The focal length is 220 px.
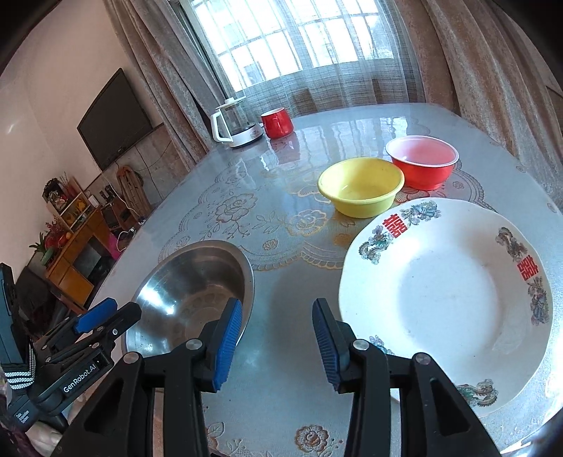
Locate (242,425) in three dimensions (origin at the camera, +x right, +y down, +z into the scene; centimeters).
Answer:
(-3.0, 15.6, 13.8)

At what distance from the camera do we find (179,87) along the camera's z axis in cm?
82.8

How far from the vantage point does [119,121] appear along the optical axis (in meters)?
1.144

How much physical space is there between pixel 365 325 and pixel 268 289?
0.425ft

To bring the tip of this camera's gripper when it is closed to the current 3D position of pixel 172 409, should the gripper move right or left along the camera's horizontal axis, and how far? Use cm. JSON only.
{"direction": "left", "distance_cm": 3.1}

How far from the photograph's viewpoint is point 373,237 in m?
0.175

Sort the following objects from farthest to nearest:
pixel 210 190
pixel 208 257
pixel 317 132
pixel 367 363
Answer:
pixel 317 132 → pixel 210 190 → pixel 208 257 → pixel 367 363

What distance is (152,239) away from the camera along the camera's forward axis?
44.0 centimetres

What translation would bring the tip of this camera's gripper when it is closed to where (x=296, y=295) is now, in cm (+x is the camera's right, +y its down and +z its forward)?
(1.9, 1.5, 8.9)

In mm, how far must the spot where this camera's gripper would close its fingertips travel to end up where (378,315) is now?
74

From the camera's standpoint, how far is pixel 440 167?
0.202m

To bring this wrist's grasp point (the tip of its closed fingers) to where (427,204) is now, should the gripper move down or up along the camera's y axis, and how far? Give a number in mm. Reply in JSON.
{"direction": "up", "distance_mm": 78}

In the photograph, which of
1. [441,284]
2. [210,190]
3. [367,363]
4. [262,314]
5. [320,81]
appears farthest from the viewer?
[320,81]

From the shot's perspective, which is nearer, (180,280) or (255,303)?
(255,303)

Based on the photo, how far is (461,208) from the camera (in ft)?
0.513

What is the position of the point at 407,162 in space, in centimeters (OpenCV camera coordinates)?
(16.7, -10.7, 22.6)

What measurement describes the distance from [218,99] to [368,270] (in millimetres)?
1189

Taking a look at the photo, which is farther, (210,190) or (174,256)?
(210,190)

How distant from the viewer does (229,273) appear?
0.745ft

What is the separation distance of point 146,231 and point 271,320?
454 millimetres

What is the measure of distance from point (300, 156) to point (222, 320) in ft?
1.450

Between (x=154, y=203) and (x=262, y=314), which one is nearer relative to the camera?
(x=262, y=314)

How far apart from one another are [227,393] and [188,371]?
5.58 inches

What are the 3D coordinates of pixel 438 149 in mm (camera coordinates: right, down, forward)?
(253, -150, 242)

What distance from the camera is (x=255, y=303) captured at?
22.9 centimetres

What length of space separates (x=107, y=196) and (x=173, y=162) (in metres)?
1.201

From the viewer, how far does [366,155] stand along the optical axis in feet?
1.224
